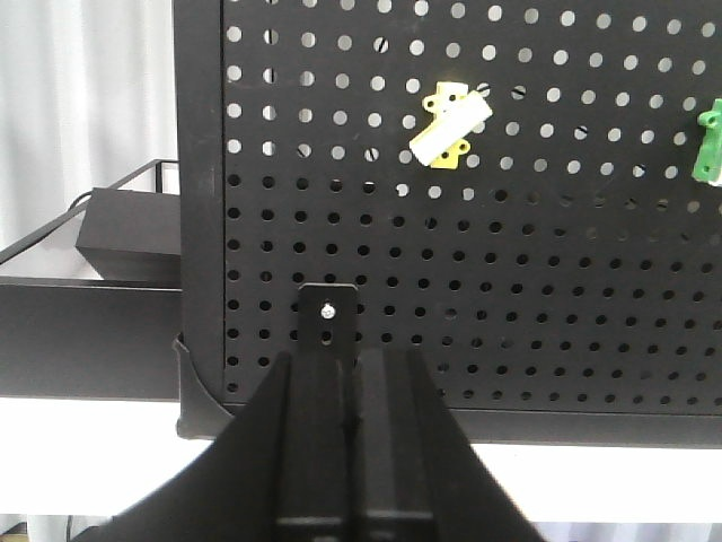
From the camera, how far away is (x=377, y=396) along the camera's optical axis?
0.304 ft

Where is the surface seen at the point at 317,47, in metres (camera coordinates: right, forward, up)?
(-0.014, 0.241, 0.085)

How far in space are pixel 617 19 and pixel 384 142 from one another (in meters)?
0.112

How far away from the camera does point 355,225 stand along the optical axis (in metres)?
0.268

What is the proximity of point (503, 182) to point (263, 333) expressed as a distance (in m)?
0.143

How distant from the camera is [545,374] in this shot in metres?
0.300

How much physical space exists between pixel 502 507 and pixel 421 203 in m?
0.201

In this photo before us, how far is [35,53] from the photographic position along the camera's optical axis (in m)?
0.922

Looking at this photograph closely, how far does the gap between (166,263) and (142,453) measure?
103 mm

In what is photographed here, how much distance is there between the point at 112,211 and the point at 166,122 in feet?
2.374

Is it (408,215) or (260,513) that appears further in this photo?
(408,215)

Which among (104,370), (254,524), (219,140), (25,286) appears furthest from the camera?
(104,370)

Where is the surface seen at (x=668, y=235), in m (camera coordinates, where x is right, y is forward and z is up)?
(0.157, 0.276, 0.005)

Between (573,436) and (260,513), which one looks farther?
(573,436)

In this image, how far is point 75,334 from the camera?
1.032ft

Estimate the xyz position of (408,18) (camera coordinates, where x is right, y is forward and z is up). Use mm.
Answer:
(26, 239, 97)

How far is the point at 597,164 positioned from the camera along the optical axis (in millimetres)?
262

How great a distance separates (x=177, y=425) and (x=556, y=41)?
26.6cm

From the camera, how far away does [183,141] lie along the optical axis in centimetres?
25.0

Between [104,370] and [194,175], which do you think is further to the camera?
[104,370]

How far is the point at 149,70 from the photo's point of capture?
96.4 centimetres

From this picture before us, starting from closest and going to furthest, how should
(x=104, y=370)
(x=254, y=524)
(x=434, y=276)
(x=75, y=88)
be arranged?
(x=254, y=524) → (x=434, y=276) → (x=104, y=370) → (x=75, y=88)

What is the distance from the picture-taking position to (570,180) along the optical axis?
26.4cm
